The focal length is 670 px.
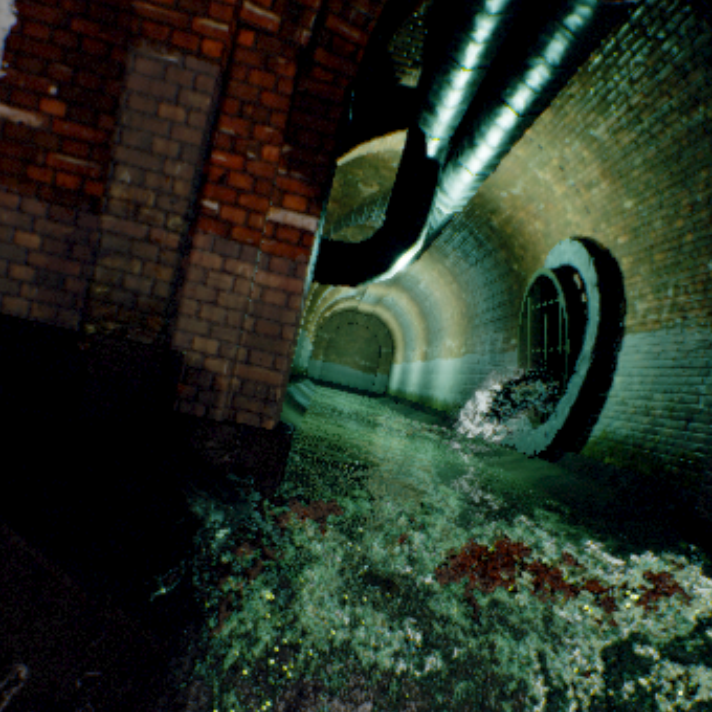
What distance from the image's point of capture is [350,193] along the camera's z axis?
43.9 ft

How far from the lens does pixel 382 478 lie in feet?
24.1

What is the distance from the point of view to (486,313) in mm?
16353

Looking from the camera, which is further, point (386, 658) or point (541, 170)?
point (541, 170)

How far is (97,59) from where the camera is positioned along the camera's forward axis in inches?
159

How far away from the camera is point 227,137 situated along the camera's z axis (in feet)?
13.0

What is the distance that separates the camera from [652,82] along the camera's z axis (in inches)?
272

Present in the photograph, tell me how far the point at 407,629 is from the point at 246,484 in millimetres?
1719

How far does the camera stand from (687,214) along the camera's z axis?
7.25m

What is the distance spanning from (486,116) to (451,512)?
163 inches

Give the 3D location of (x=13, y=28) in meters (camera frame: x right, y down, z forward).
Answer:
(-1.83, -1.73, 4.02)

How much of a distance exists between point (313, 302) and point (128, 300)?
20302mm

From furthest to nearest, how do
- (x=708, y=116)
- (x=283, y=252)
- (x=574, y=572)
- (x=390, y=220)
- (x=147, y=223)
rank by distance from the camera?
(x=390, y=220)
(x=708, y=116)
(x=574, y=572)
(x=283, y=252)
(x=147, y=223)

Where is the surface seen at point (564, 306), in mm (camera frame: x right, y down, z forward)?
(2957, -650, 9397)

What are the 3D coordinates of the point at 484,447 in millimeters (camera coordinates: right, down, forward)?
(2446, 1751, 12312)

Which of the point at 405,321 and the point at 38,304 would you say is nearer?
the point at 38,304

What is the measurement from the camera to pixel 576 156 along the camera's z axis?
356 inches

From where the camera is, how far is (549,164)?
32.1 feet

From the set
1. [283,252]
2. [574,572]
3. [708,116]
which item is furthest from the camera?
[708,116]

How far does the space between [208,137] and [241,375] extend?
4.38 ft

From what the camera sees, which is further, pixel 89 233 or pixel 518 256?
pixel 518 256

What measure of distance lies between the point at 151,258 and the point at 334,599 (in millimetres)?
2207

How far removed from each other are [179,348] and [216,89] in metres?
1.42
